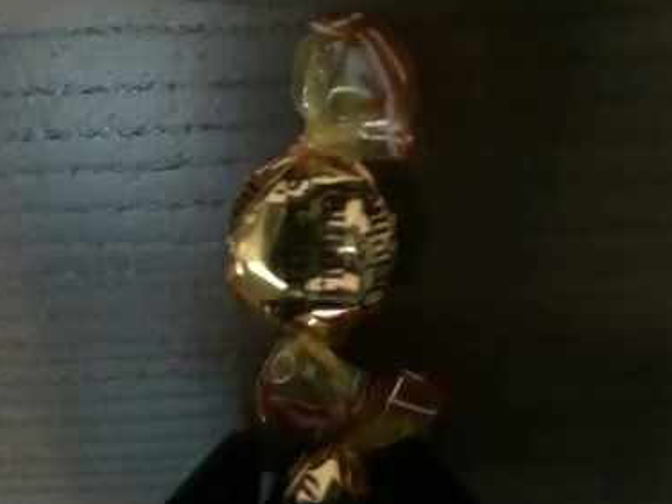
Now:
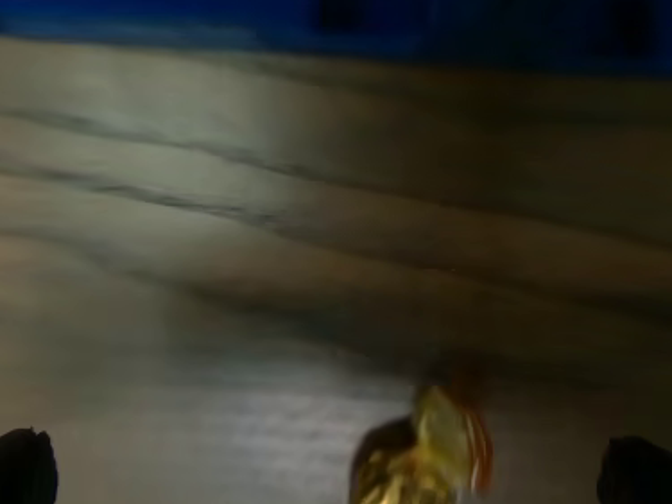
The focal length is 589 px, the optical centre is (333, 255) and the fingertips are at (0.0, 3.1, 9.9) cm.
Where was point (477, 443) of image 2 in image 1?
[389, 74]
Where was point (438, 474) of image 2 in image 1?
[339, 160]
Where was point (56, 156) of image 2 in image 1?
out of view
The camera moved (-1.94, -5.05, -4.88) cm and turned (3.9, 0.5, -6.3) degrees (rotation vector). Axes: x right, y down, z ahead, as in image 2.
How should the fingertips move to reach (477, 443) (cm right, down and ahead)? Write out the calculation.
In image 1: (389, 74)
Lens distortion: small
With the camera's turn undone = (389, 74) rotated by (-3.9, -0.5, 6.3) degrees = (400, 124)
Parallax in y = 124 - 443 = -319 px
Pixels from centre = 124 - 255 = -131 px
Depth = (focal length * move down - pixels from centre * move ahead) / parallax = (589 * (-5.05) - (-131) * (-4.88)) / (-319) = (-2974.45 - 639.28) / (-319) = -3613.73 / (-319) = 11.3 cm
Right of the camera = (x - centre x) * depth / focal length = (477 - 333) * 11.3 / 589 = 2.8 cm
Down from the camera = (y - centre y) * depth / focal length = (443 - 255) * 11.3 / 589 = 3.6 cm
From the fingertips = (right, down, depth) - fingertips = (2.8, 3.6, 11.3) - (0.0, 3.1, 9.9) = (2.8, 0.5, 1.4) cm
Between the fingers? maybe
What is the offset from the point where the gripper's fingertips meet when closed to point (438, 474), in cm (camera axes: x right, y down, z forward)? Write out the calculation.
In image 1: (339, 160)
Lens distortion: small
With the camera's turn undone = (339, 160) rotated by (-3.9, -0.5, 6.3) degrees = (342, 202)
Parallax in y = 202 - 474 = -272 px
Pixels from centre = 202 - 255 = -53 px
Depth = (focal length * move down - pixels from centre * move ahead) / parallax = (589 * (-5.05) - (-53) * (-4.88)) / (-272) = (-2974.45 - 258.64) / (-272) = -3233.09 / (-272) = 11.9 cm
Right of the camera = (x - centre x) * depth / focal length = (438 - 333) * 11.9 / 589 = 2.1 cm
Down from the camera = (y - centre y) * depth / focal length = (474 - 255) * 11.9 / 589 = 4.4 cm
From the fingertips = (right, down, depth) - fingertips = (2.1, 4.4, 11.9) - (0.0, 3.1, 9.9) = (2.1, 1.3, 2.0) cm
Between the fingers? no
